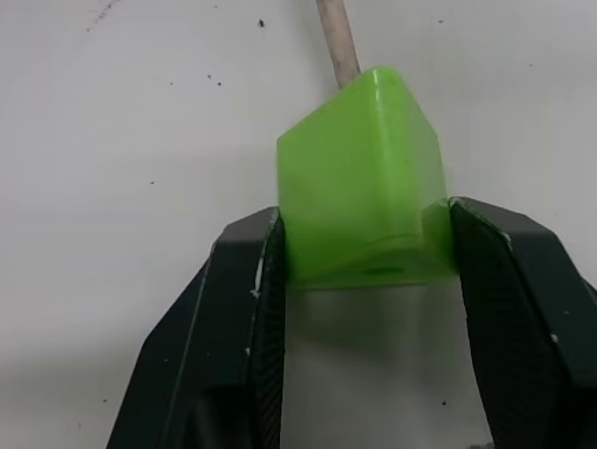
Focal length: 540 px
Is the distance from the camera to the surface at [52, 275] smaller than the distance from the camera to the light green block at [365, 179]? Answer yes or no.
No.
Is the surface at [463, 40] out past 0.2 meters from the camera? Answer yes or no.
No.
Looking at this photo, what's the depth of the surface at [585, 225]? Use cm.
It's about 10.2 centimeters away.
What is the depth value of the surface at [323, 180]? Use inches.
About 3.4 inches.
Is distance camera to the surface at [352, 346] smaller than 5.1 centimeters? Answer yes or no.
No.
